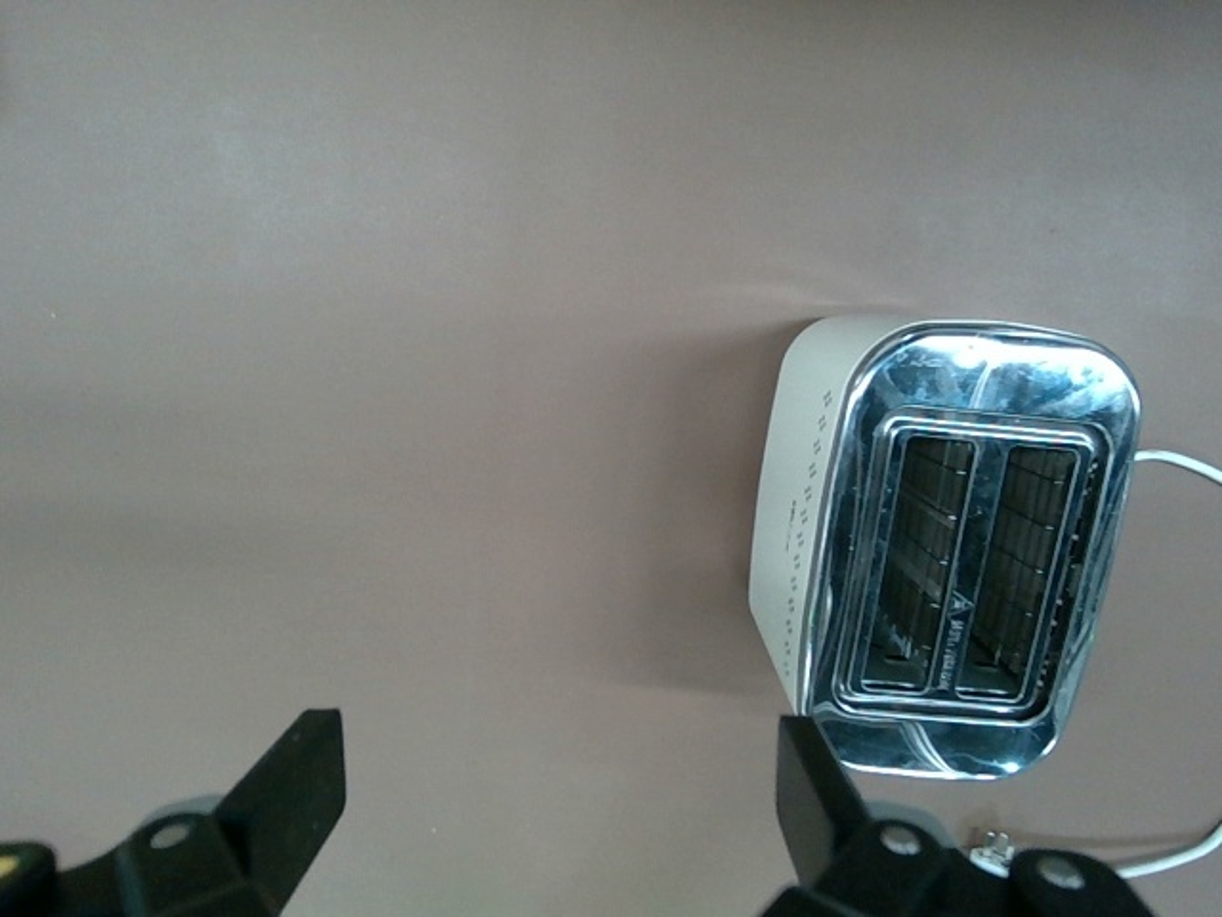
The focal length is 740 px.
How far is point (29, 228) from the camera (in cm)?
51.0
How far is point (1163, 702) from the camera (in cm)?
58.4
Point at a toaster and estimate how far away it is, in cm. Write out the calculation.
Position in the image: (948, 459)
Edge pixels: (900, 772), (969, 321)
Apparent size = √((969 - 900)² + (772 - 321)²) = 456 px
Actual size ≈ 24.3 cm
Distance from the camera = focal length · actual size / apparent size = 740 · 24.3 / 456 = 39.4 cm
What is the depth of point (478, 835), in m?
0.609
